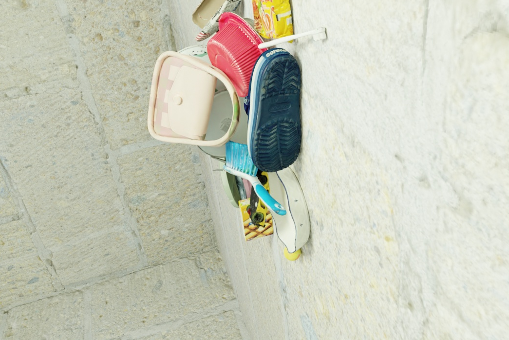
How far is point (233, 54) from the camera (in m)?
0.882
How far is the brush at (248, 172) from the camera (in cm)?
93.4
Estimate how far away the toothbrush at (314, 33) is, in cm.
68.9
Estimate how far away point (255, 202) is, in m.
0.996
